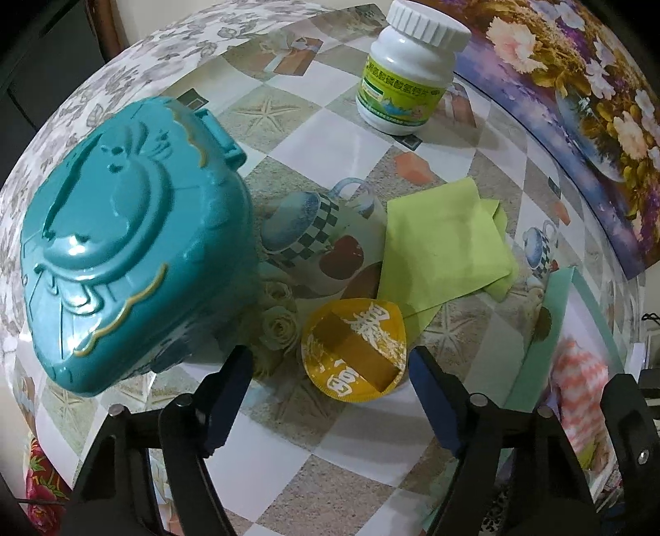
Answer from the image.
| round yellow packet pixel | (355, 355) |
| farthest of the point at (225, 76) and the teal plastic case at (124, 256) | the point at (225, 76) |
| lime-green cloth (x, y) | (444, 248) |
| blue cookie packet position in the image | not in the image |
